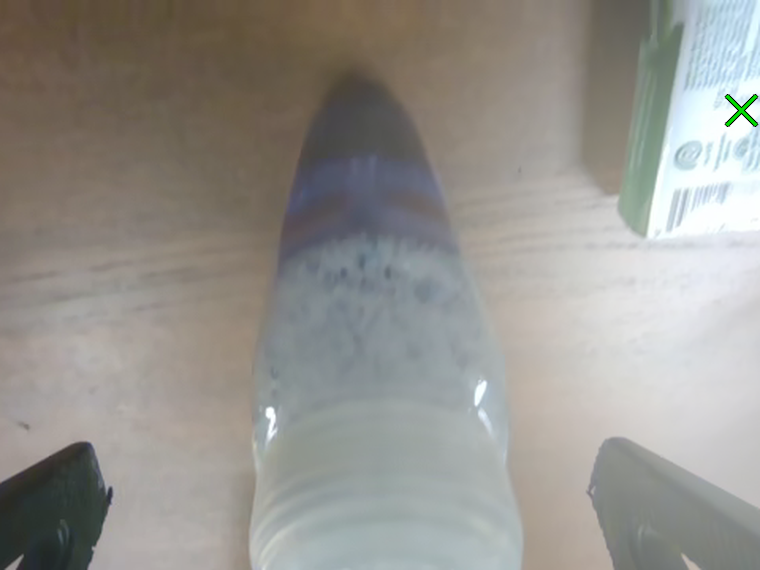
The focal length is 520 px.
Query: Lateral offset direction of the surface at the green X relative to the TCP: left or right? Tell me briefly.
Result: Easy: right.
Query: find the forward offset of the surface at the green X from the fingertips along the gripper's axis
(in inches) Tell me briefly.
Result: Still 2.7 inches.
